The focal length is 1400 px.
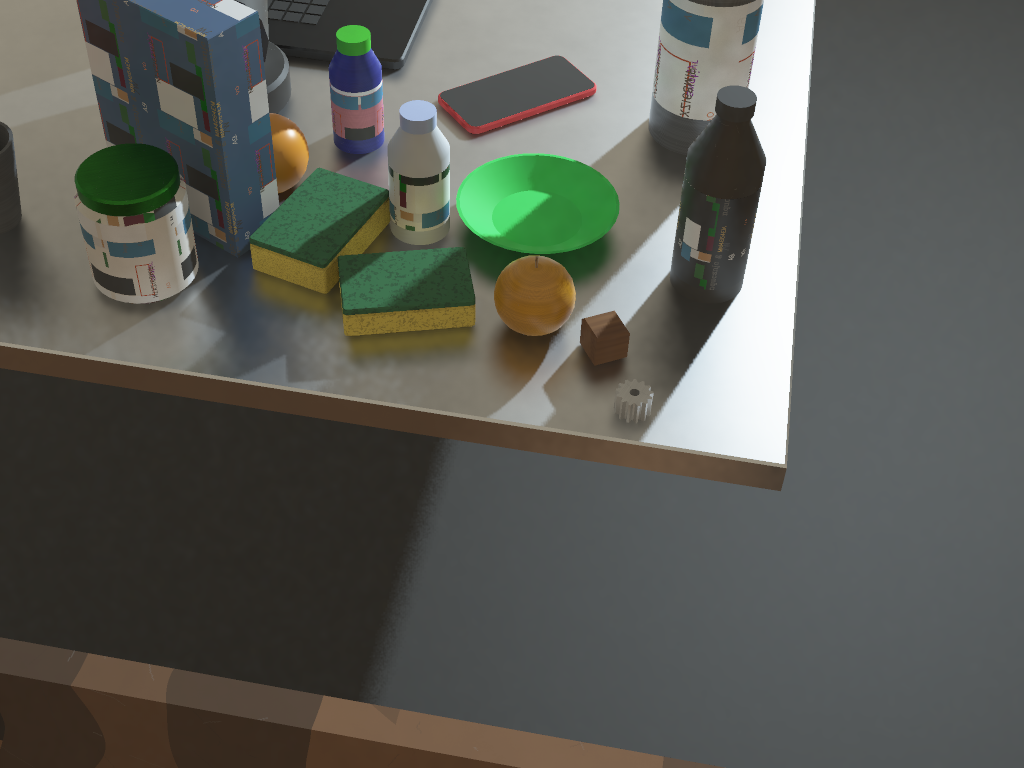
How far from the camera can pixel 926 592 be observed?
80.35 inches

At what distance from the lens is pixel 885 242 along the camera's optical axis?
261.2 cm

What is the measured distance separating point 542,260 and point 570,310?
0.04m

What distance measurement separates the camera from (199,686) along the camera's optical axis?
2.319ft

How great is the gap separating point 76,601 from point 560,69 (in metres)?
1.08

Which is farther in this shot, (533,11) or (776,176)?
(533,11)

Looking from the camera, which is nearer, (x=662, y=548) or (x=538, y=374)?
(x=538, y=374)

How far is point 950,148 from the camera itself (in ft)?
9.29

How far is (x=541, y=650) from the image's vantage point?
194.9 centimetres

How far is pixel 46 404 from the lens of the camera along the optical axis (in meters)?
2.25

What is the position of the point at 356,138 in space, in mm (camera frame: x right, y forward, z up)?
(-142, 1282, 224)

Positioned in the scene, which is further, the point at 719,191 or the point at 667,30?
the point at 667,30

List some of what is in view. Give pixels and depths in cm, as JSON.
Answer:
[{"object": "jar", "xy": [136, 223], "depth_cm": 107.7}, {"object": "box", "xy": [190, 102], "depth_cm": 109.6}]

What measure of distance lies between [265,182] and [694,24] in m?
0.39

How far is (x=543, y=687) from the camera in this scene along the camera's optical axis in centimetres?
190.7

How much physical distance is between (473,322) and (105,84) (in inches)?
14.34

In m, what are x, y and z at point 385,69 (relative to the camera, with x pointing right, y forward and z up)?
(-0.126, 1.396, 0.313)

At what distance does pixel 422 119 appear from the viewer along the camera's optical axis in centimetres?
112.9
